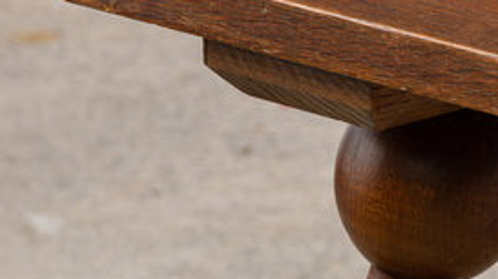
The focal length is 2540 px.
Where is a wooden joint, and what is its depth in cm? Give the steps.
Position in the image: (318, 90)
Edges: (205, 59), (455, 110)
Size in pixels = √((455 − 205)² + (110 − 59)²) = 255 px
Actual size ≈ 9.0 cm
Depth = focal length × actual size / size in pixels = 2540 × 9.0 / 255 = 89.6 cm
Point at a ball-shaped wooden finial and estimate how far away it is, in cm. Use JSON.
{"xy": [436, 194], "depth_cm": 96.5}
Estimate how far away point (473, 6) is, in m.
0.83
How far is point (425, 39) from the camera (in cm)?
80.1
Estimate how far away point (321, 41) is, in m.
0.82
